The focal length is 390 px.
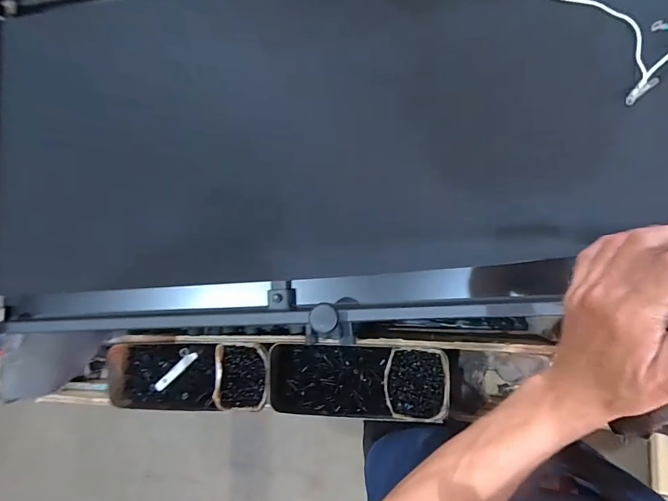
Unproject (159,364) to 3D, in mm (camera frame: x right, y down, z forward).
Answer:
(-348, 227, 778)

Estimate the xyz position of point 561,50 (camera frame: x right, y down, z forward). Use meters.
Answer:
(0.283, -0.249, 0.486)

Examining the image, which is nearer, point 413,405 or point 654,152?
point 654,152

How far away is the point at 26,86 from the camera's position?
24.57 inches

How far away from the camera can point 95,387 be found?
0.839m

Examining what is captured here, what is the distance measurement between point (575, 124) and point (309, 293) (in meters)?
0.397

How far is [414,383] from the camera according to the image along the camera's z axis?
0.682m

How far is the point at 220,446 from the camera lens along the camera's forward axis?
50.75 inches

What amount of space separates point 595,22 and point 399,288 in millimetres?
391

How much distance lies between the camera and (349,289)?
1.671 ft

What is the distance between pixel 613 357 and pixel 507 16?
435 mm

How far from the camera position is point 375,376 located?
2.306 ft

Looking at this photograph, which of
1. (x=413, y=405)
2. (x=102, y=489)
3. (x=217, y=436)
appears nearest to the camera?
(x=413, y=405)

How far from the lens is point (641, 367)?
10.14 inches

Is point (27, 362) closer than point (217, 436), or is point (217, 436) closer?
point (27, 362)

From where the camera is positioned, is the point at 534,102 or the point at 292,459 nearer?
the point at 534,102

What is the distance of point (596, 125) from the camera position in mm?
480

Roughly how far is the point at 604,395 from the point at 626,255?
103mm

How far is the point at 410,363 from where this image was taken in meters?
0.685

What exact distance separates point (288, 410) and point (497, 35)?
68.8cm

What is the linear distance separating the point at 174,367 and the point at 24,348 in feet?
0.850

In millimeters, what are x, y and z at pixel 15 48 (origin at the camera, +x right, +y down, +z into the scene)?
(-498, -317, 611)

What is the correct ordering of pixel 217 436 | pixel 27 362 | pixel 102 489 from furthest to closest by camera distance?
pixel 102 489, pixel 217 436, pixel 27 362
